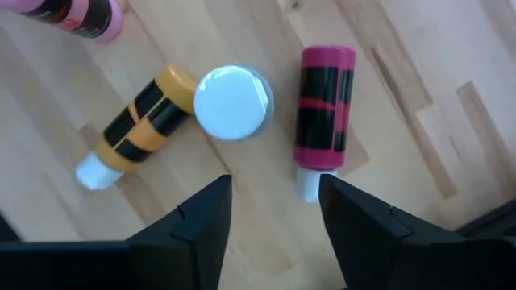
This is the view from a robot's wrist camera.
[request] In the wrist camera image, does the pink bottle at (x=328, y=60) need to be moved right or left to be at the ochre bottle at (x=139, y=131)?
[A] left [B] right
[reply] A
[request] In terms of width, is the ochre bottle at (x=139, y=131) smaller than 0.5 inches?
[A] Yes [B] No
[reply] B
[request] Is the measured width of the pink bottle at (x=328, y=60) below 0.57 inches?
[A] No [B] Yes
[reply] A
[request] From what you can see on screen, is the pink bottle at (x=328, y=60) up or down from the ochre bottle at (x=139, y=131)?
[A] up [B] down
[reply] A
